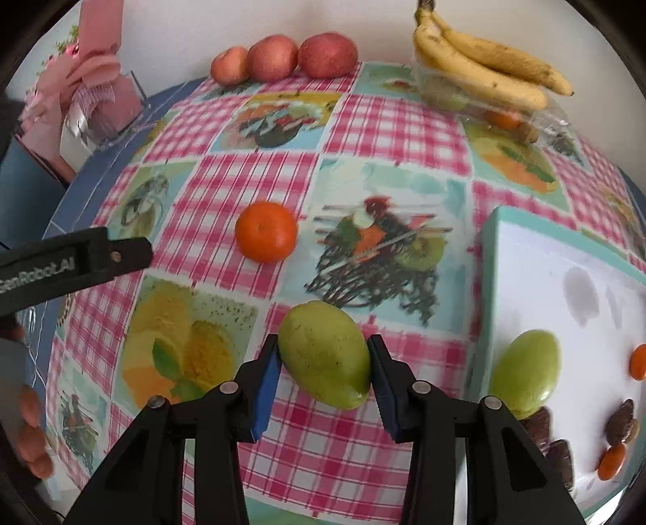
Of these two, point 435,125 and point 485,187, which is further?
point 435,125

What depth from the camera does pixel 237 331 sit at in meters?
0.146

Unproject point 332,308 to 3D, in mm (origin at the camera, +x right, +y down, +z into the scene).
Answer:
(5, 14, 110)

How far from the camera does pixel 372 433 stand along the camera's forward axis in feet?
0.379

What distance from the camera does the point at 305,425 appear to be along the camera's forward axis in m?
0.122

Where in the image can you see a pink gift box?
(101, 105)

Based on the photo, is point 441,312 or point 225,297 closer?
point 441,312

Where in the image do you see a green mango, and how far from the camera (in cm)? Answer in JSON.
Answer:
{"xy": [325, 353], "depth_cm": 9.6}

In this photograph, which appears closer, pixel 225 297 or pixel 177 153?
pixel 225 297

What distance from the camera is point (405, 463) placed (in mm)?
106

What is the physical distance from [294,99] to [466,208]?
0.219m

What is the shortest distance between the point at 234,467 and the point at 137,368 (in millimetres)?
157

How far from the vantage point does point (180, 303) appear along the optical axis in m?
0.158

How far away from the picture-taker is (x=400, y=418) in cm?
6.4

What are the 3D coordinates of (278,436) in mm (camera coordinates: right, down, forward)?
(-25, 92, 120)

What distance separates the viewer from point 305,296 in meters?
0.149

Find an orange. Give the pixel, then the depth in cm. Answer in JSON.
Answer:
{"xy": [267, 231], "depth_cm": 13.5}

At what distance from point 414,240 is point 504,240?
0.069 m

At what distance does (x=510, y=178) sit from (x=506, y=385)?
0.559 feet

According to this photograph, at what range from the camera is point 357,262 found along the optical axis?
15.3cm
